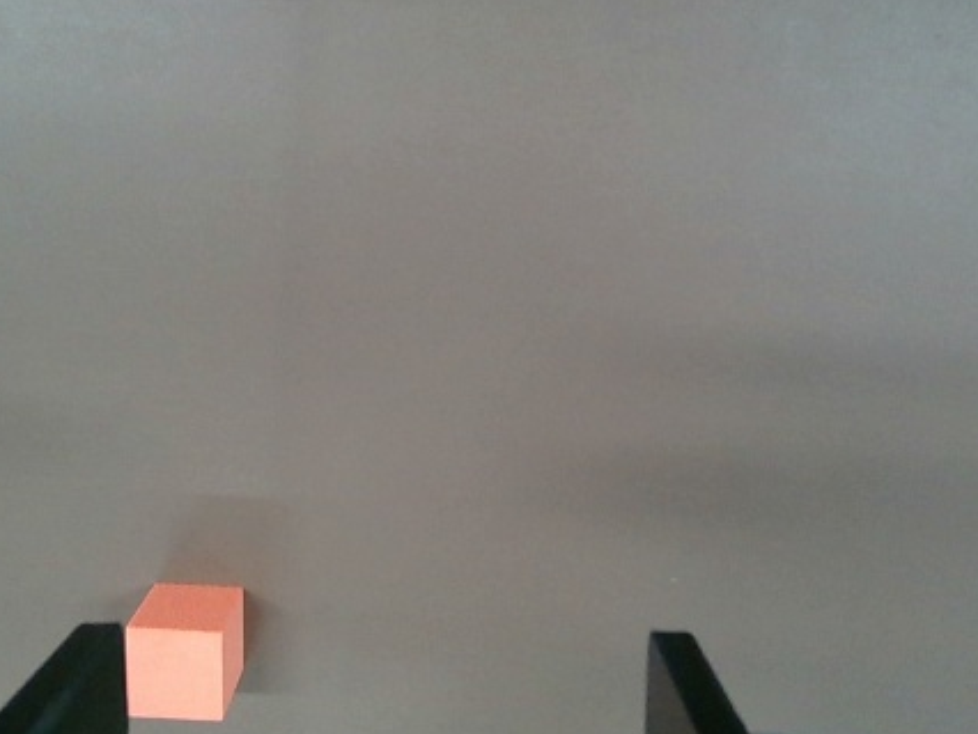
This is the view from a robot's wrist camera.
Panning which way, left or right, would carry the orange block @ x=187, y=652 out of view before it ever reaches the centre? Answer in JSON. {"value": "right"}
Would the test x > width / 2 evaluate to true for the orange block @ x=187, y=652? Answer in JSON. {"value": "no"}
